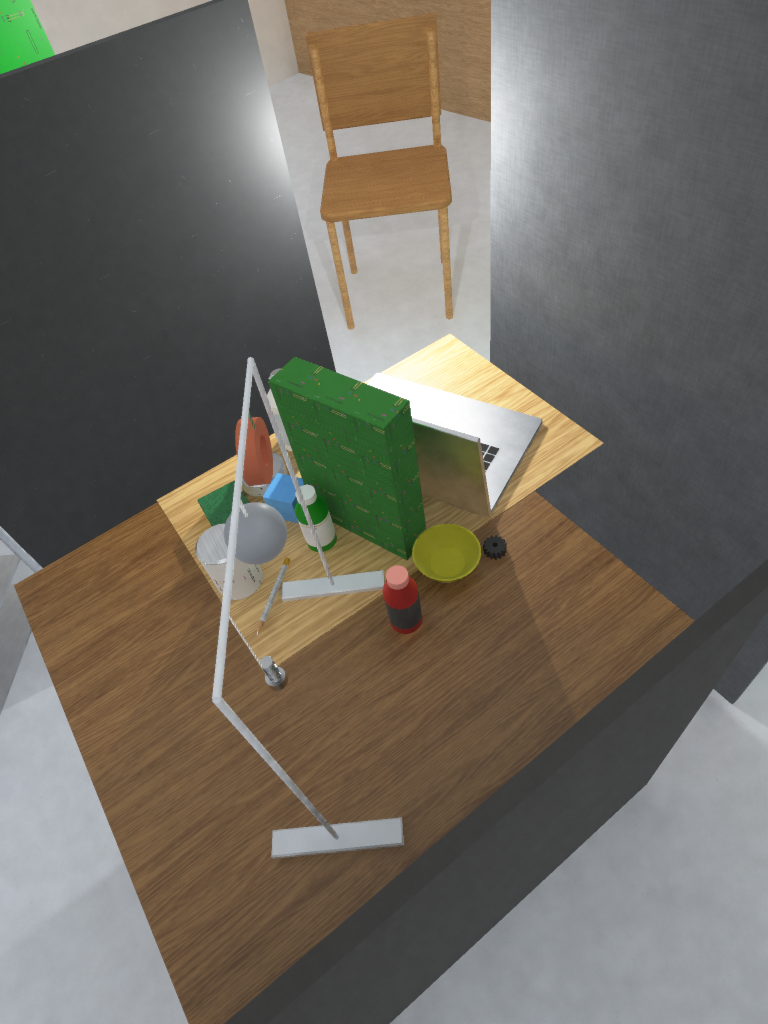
Input: How far back from the lens is the bottle located at (402,600), in inches?
Output: 34.3
Input: How far apart, point to point, are the gear located at (494,547) and the surface at (53,284), in inches?
Output: 33.7
Input: What's the camera's distance to the surface at (437,528), in inches?
Output: 39.9
Input: What depth would a depth sensor at the camera report for the gear located at (494,547), in inches?
Output: 39.2
Input: Along the viewing direction, how far away is the pencil located at (273,593), in inches?
Output: 39.5
Input: How far is the pencil located at (273,593) from the bottle located at (402,600), in inches?
Output: 9.3
